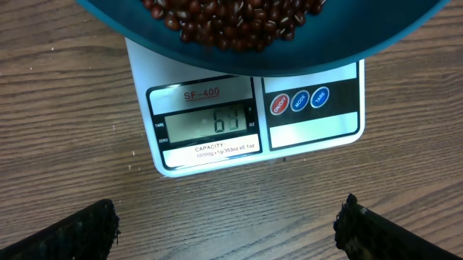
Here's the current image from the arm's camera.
how far in front of the tool tip is the blue bowl at (359, 26), along the approach
(a) 1.7 inches
(b) 0.9 inches
(a) 1.7 inches
How would the gripper need to translate, in its own coordinates, for its tips to touch the scale at (226, 120)? Report lengths in inches.
0.1 inches to the left / 0.4 inches up / 2.9 inches forward.
Across and up/down, how far is the blue bowl at (359, 26) from where the TCP is pointing?
(a) 2.2 inches to the left / 2.7 inches down
(b) 2.2 inches to the right / 2.7 inches up
(c) 2.2 inches to the right / 2.7 inches down
(d) 2.2 inches to the left / 2.7 inches up
(b) 2.2 inches to the right / 2.7 inches up
